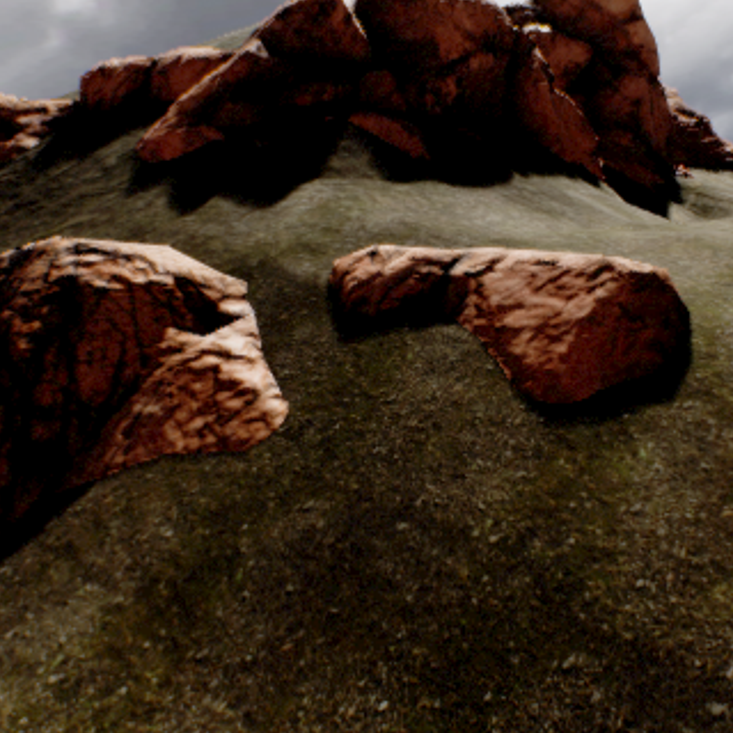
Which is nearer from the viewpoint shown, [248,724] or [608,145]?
[248,724]

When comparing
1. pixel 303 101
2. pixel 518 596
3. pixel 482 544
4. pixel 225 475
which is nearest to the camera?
pixel 518 596

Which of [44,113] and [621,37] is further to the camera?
[621,37]

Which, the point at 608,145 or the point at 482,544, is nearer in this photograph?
the point at 482,544

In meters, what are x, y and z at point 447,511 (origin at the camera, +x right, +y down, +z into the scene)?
(0.86, 1.43, 7.46)

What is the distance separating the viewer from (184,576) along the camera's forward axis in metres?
7.99

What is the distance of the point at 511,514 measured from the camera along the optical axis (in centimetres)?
720

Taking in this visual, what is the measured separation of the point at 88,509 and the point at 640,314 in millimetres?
6866

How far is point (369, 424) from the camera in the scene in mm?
8744

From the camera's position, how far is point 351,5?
59.9ft

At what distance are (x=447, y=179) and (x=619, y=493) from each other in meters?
9.29

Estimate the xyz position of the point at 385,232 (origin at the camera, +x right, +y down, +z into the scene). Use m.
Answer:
(0.38, -2.30, 12.30)

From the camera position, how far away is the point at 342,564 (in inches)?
294

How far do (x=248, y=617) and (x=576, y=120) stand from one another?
16.1m

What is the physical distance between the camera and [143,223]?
1443 cm

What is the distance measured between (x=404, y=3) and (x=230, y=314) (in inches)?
448

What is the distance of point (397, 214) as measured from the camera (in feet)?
42.5

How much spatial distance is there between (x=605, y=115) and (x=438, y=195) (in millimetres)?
14818

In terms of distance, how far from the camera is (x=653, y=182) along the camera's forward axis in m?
22.9

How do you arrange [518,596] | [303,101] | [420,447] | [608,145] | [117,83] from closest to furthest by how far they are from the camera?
[518,596] → [420,447] → [303,101] → [117,83] → [608,145]

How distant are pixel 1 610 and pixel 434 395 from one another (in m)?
5.03

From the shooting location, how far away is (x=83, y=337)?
10509 mm

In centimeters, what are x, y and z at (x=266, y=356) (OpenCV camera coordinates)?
(-129, -19, 1033)
